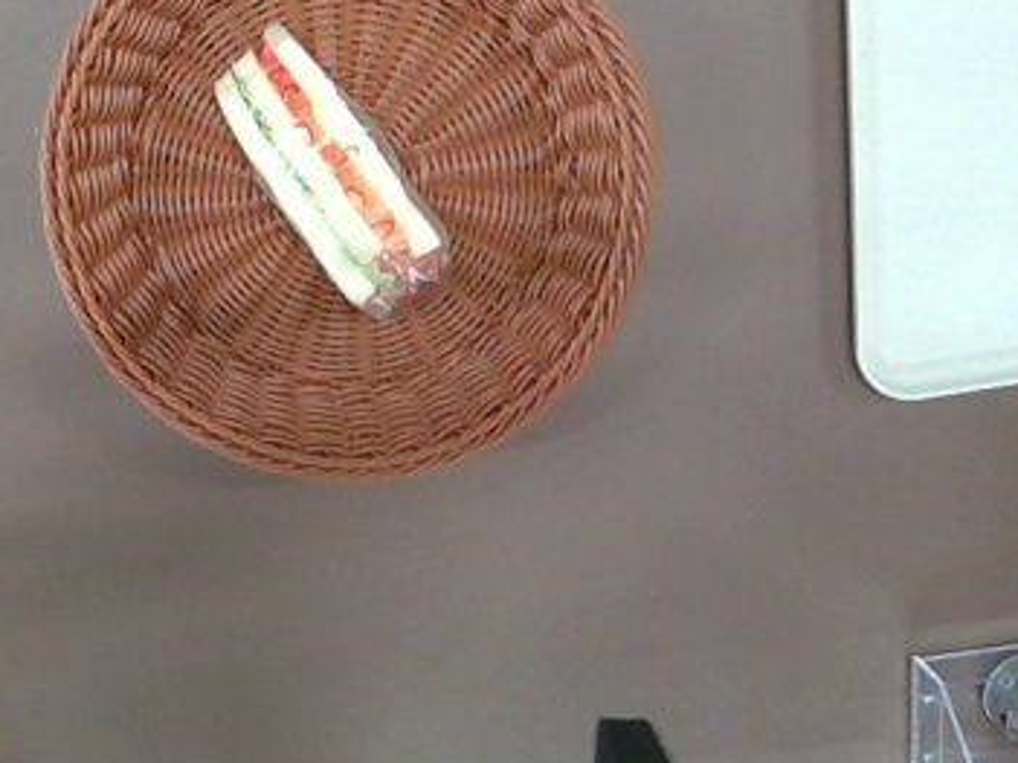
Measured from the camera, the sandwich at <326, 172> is 50 centimeters away.
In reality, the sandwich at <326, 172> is 5 centimeters wide.
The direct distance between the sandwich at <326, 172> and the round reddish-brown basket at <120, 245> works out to 13 centimeters.
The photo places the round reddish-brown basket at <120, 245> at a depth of 57 centimeters.
